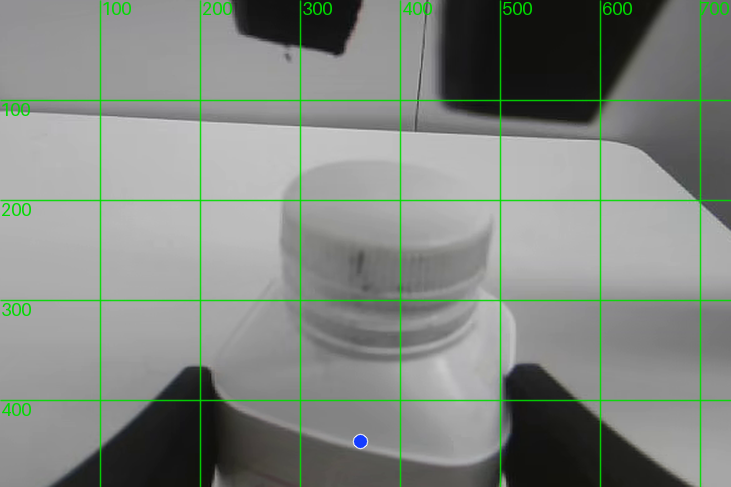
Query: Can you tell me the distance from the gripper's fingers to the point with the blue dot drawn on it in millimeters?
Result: 28 mm
